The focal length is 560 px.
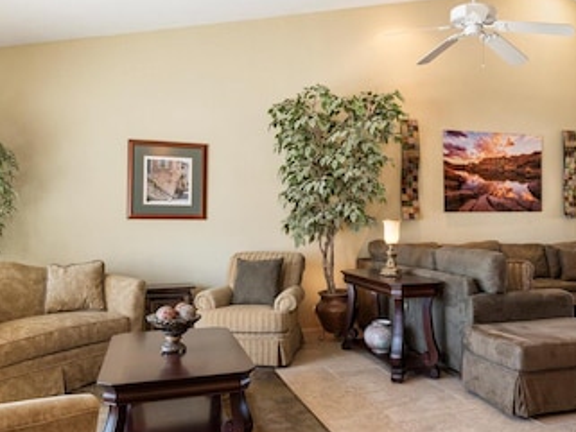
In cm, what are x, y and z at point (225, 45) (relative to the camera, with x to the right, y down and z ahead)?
(-61, -173, 590)

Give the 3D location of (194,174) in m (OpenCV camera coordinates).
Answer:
(-0.91, -0.41, 5.82)

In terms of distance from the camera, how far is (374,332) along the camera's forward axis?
468cm

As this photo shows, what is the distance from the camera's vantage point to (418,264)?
4840mm

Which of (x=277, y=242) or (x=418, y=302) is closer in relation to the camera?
(x=418, y=302)

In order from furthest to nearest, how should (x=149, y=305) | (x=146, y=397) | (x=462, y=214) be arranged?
1. (x=462, y=214)
2. (x=149, y=305)
3. (x=146, y=397)

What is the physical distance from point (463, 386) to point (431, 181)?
304 cm

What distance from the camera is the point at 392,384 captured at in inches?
162

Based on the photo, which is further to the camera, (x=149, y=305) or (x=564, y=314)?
(x=149, y=305)

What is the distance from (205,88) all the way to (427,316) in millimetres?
3229

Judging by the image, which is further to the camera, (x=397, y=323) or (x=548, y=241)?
(x=548, y=241)

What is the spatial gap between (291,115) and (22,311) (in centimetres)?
281

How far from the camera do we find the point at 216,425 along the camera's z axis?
3060 mm

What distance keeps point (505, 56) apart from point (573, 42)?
367cm

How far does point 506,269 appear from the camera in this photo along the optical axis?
3921 millimetres

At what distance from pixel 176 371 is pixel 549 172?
5.75 m

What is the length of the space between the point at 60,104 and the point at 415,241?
389 centimetres

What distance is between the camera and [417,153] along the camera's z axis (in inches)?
247

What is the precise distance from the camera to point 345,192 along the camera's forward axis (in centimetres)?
541

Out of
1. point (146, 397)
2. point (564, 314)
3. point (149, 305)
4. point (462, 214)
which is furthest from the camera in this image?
point (462, 214)

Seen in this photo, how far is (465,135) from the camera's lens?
21.4 ft

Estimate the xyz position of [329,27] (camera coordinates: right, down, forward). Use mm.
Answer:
(470, -2030, 6102)

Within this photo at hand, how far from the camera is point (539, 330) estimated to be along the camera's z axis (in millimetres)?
3577
